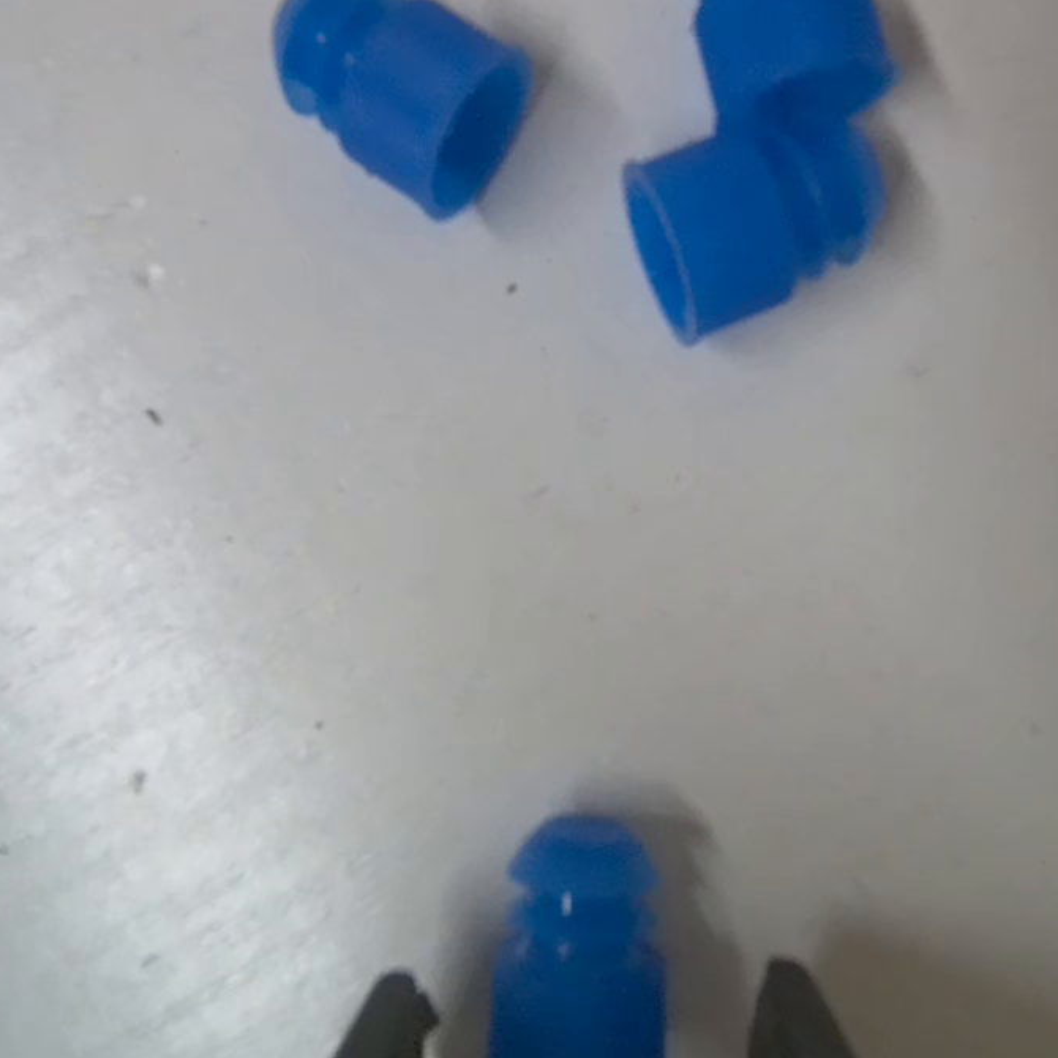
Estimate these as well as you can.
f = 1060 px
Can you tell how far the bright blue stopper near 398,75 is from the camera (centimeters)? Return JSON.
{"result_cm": 9.1}
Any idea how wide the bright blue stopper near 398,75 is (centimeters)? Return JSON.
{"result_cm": 1.5}
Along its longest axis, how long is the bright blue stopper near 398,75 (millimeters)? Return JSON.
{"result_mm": 23}
